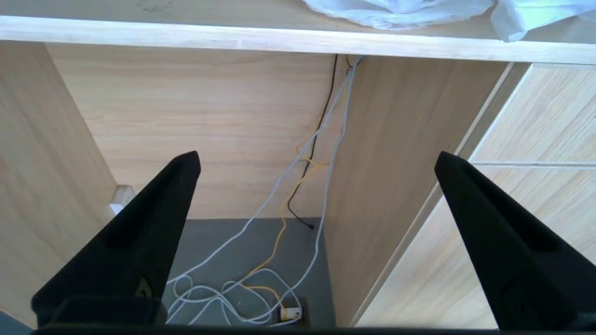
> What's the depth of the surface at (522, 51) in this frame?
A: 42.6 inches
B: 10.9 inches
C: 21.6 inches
B: 10.9 inches
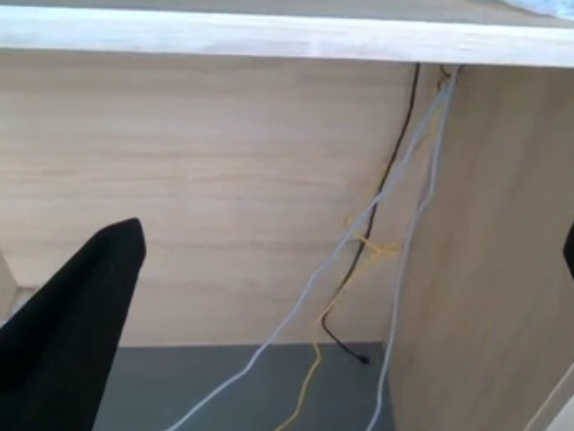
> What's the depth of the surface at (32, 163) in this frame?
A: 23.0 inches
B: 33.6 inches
B: 33.6 inches
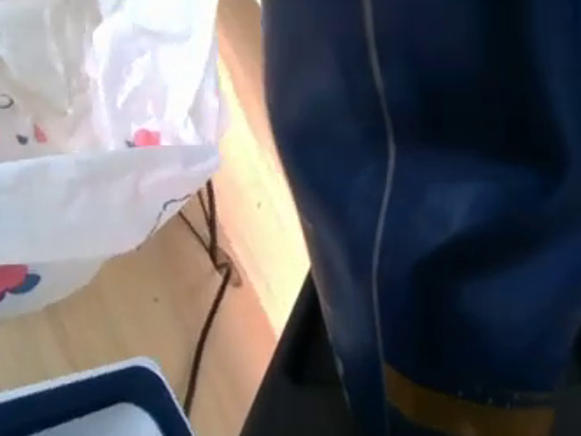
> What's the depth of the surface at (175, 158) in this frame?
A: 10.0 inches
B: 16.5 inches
A: 10.0 inches
